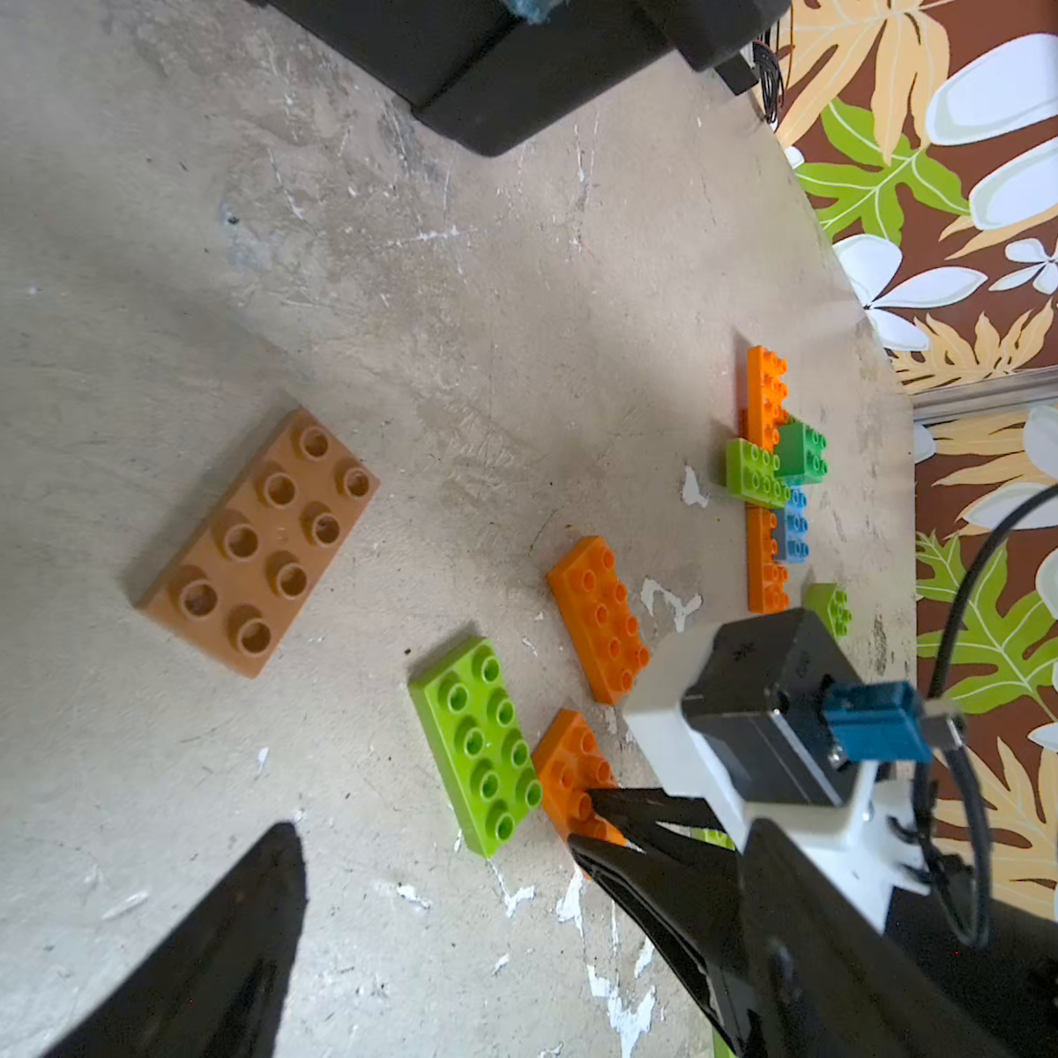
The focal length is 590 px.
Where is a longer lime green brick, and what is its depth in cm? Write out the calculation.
Pixel: (463, 703)
Edge pixels: (447, 656), (512, 836)
Size in pixels = sqrt((512 - 447)^2 + (836 - 656)^2) = 191 px
Actual size ≈ 6.5 cm
Depth = focal length * actual size / size in pixels = 590 * 6.5 / 191 = 20.1 cm
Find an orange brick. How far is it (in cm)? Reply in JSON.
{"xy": [586, 585], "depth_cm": 24.8}
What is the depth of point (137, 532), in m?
0.144
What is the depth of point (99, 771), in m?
0.135
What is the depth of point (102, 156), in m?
0.144
